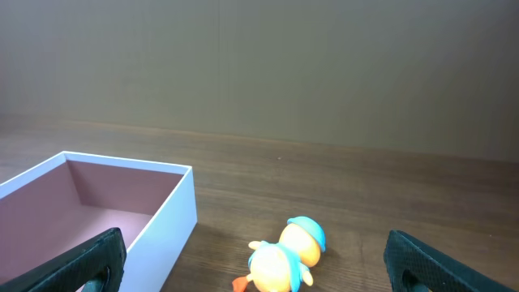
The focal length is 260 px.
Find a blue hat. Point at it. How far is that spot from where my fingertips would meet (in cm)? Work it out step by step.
Where the fingertips would meet: pixel (256, 241), depth: about 9.5 cm
Blue hat: pixel (302, 221), depth: about 31.2 cm
Forward = object depth - fingertip depth = 31.2 - 9.5 = 21.7 cm
Right of the fingertips: about 5.4 cm
Down from the fingertips: about 5.6 cm
Distance = sqrt(forward^2 + right^2 + down^2) = sqrt(21.7^2 + 5.4^2 + 5.6^2) = 23.1 cm
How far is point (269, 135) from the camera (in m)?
0.64
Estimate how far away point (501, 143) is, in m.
0.56
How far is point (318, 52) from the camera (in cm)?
54.6
